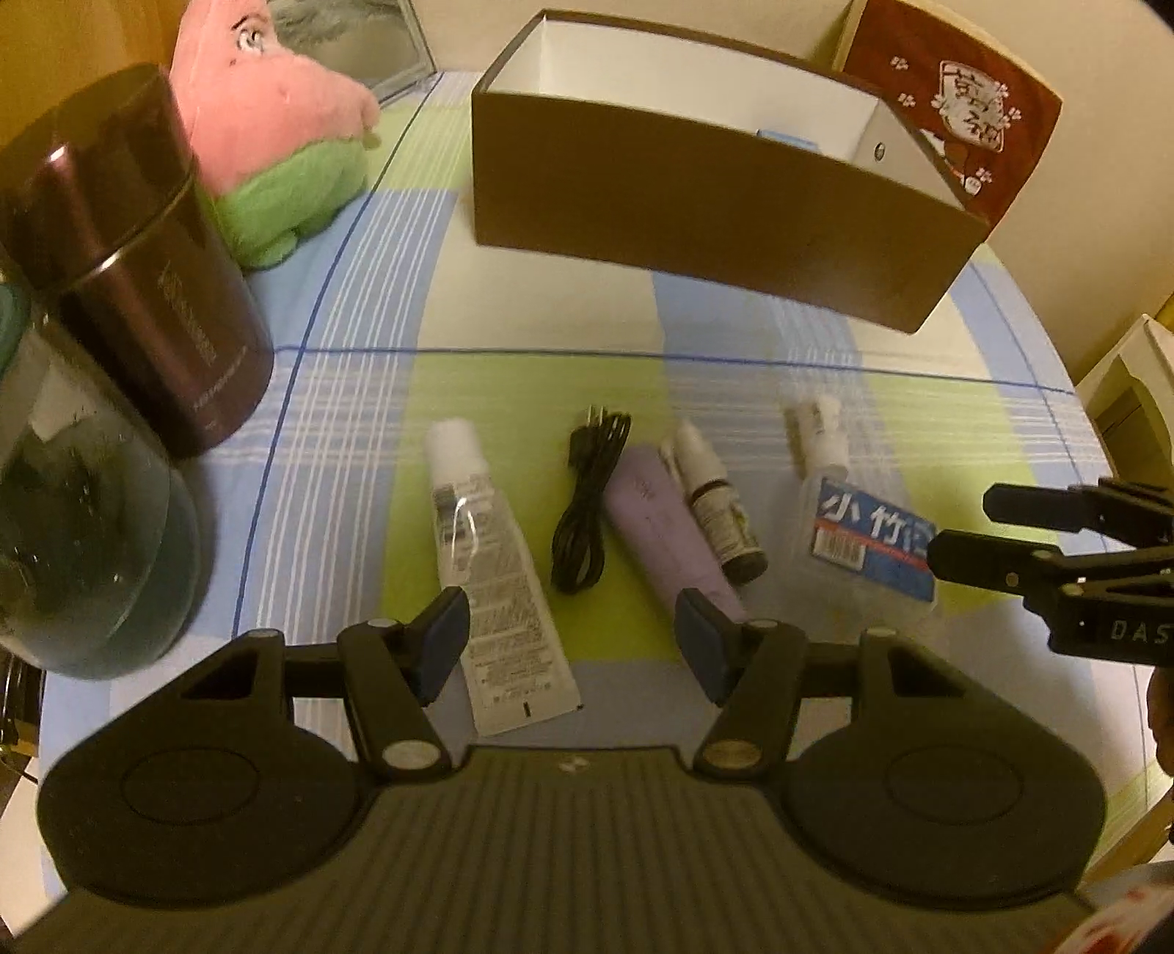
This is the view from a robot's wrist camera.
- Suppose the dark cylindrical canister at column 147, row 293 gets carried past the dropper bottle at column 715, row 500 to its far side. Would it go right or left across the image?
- Right.
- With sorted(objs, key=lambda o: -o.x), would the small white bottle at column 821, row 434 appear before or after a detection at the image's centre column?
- Before.
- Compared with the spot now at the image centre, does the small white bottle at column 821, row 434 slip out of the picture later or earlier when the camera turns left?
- Earlier.
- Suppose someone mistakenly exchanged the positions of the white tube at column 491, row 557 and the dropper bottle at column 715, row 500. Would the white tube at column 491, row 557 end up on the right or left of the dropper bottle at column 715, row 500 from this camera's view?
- Right.
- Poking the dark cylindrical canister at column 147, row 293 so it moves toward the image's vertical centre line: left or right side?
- Left.
